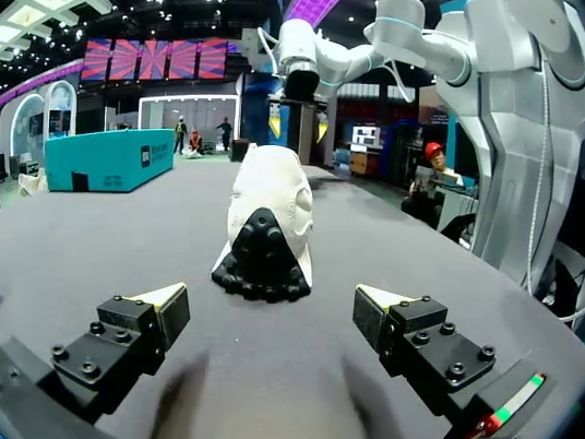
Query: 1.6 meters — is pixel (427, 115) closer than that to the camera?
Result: No.
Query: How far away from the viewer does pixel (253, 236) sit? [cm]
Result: Measured from the camera, pixel (253, 236) is 16.2 centimeters away.
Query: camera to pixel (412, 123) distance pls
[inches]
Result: Seen from the camera, pixel (412, 123) lies at a depth of 171.2 inches.
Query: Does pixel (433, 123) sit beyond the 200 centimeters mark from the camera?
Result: Yes.
